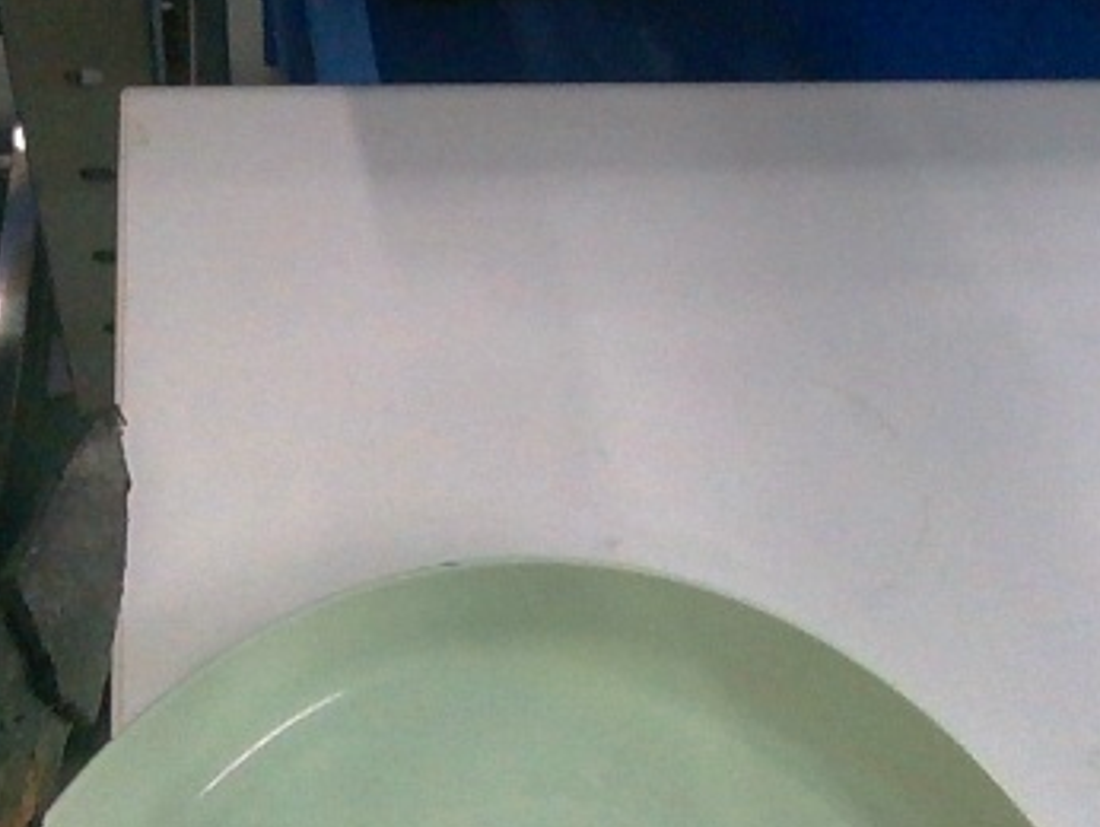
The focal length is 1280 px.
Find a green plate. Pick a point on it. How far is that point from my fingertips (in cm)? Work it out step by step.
Where the fingertips would meet: at (636, 554), depth ~ 10.0 cm
Green plate: at (529, 809), depth ~ 22.7 cm
Forward = object depth - fingertip depth = 22.7 - 10.0 = 12.7 cm
Right of the fingertips ~ -0.8 cm
Down from the fingertips ~ 7.5 cm
Distance = sqrt(forward**2 + right**2 + down**2) = sqrt(12.7**2 + (-0.8)**2 + 7.5**2) = 14.8 cm
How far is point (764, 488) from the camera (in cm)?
28.2
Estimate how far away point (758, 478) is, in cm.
28.4
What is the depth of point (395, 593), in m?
0.23
